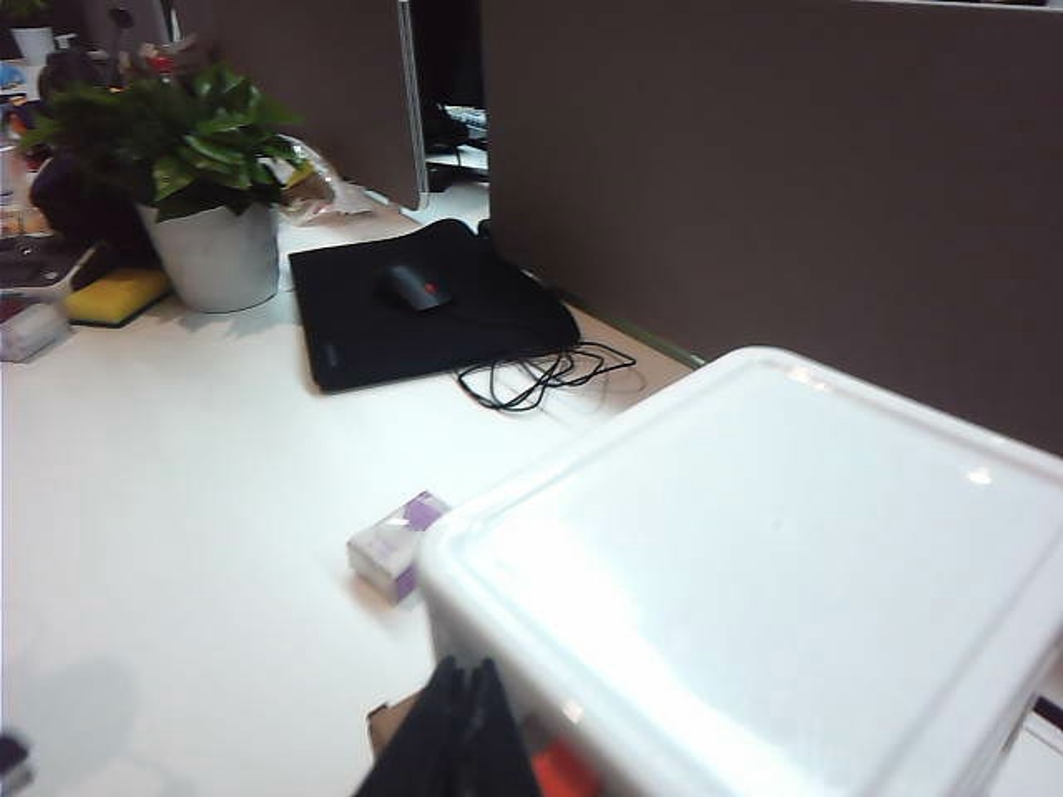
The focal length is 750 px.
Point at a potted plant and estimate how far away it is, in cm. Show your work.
Position in the image: (208, 249)
Endpoints: (142, 216), (262, 94)
Size in pixels = √((262 − 142)² + (216 − 94)²) = 171 px
True size ≈ 19.3 cm
Distance = focal length × true size ÷ size in pixels = 750 × 19.3 ÷ 171 = 84.6 cm
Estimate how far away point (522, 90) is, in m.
0.849
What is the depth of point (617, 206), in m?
0.786
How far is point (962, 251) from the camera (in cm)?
51.5
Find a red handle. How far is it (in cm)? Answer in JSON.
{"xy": [558, 771], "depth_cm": 17.7}
